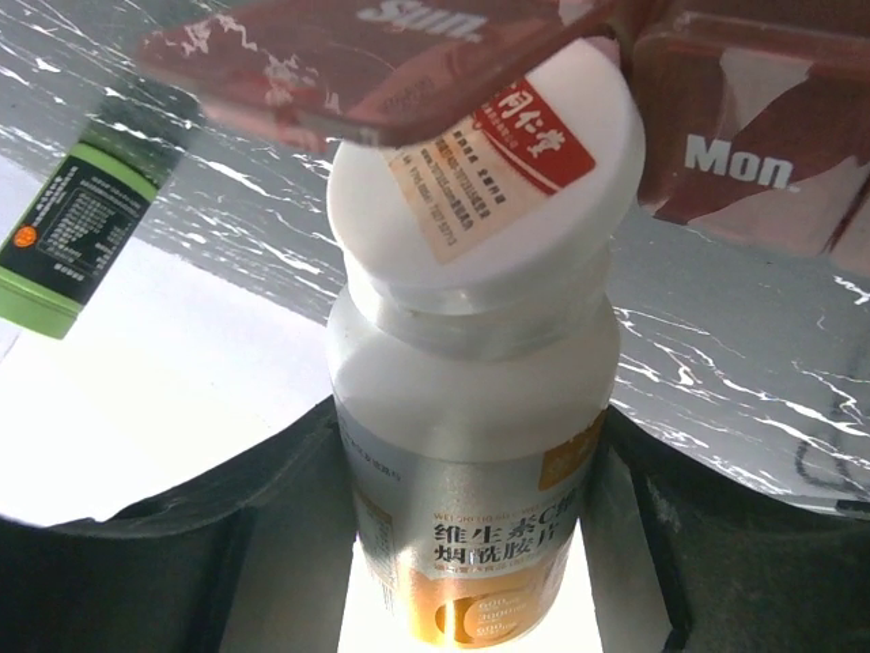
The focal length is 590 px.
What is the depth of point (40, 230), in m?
0.319
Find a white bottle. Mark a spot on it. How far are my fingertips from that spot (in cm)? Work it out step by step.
Where the fingertips would meet: pixel (476, 402), depth ≈ 14.9 cm
White bottle: pixel (473, 333), depth ≈ 7.9 cm
Ahead = object depth - fingertip depth = 7.9 - 14.9 = -7.0 cm
Right of the fingertips ≈ 0.1 cm
Down from the fingertips ≈ -1.7 cm
Straight-line distance = √(ahead² + right² + down²) = √((-7.0)² + 0.1² + (-1.7)²) = 7.2 cm
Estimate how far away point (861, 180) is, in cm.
6.7
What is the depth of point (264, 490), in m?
0.083
